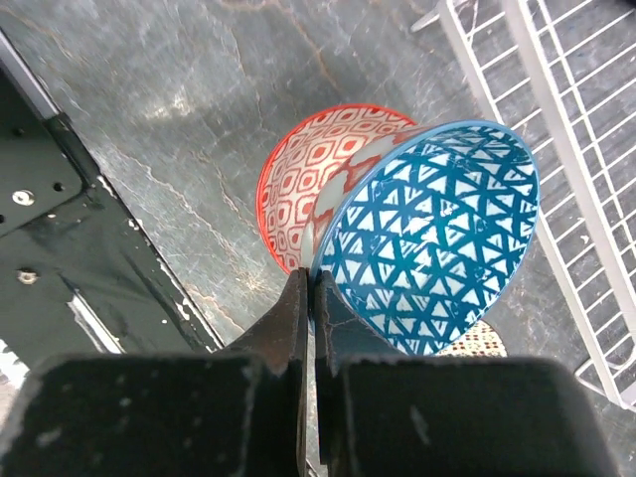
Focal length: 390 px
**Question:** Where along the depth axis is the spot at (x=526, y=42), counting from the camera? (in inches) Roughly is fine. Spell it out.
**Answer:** nine inches

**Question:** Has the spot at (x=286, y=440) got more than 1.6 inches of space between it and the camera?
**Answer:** yes

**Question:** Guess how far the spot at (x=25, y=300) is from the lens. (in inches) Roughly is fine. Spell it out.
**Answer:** ten inches

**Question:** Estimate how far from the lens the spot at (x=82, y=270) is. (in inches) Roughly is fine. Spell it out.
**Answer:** eleven inches

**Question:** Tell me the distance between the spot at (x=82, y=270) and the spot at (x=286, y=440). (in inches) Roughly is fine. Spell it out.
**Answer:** ten inches

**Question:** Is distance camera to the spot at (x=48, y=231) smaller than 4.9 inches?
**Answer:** no

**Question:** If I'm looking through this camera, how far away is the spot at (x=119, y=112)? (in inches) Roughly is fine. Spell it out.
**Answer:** ten inches

